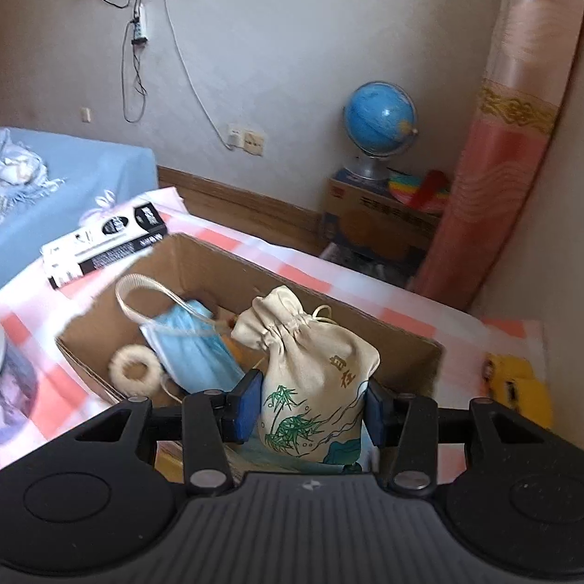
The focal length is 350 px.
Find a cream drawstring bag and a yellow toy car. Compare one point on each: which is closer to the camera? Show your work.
Cream drawstring bag: at (321, 366), depth ≈ 13.1 cm
Yellow toy car: at (512, 386), depth ≈ 24.2 cm
Comparison: 13.1 < 24.2
Closer to the camera: cream drawstring bag
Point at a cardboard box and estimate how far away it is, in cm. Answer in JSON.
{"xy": [363, 218], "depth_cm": 93.6}
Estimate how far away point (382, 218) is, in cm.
90.7
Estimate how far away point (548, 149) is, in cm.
49.4
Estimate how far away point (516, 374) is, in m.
0.253
